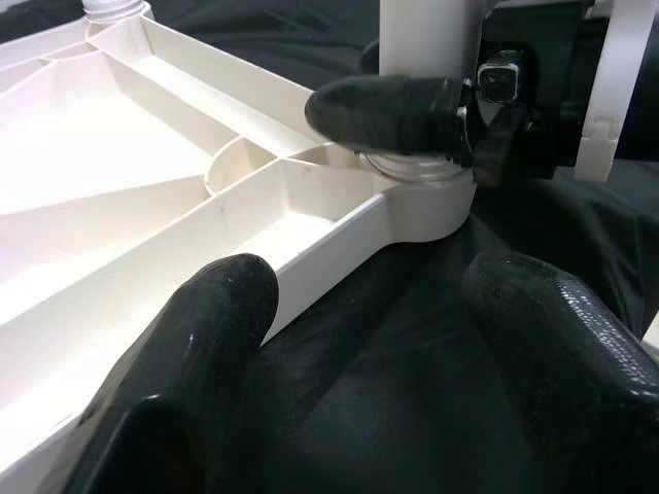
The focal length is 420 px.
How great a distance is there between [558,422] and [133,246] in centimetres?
13.0

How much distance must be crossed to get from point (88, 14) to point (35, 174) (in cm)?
15.0

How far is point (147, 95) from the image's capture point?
10.15 inches

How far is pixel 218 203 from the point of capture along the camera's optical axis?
15.7 cm

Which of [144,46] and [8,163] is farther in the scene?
[144,46]

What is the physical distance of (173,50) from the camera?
0.976 ft

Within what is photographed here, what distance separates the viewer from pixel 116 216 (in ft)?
0.569

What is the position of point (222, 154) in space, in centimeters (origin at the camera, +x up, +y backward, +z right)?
(3.9, -18.2, -4.9)

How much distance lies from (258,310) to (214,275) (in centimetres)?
1.2

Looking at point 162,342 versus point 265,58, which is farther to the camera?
point 265,58

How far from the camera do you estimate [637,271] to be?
0.576ft

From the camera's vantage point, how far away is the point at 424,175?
156mm

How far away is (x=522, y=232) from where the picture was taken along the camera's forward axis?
182mm

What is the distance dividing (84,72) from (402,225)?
25.2 centimetres

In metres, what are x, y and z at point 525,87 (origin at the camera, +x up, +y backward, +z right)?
(0.046, -0.123, 0.056)

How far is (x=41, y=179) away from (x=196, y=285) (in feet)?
0.682

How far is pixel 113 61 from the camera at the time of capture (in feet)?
0.909

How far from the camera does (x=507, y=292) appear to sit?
0.079 metres

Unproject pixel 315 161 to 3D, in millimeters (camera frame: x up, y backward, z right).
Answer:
(36, -181, -9)

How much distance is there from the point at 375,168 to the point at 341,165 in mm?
20

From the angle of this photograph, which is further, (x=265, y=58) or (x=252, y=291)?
(x=265, y=58)

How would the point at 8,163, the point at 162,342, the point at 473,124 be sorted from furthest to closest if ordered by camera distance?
the point at 8,163 > the point at 473,124 > the point at 162,342

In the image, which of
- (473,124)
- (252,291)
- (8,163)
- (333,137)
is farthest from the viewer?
(8,163)
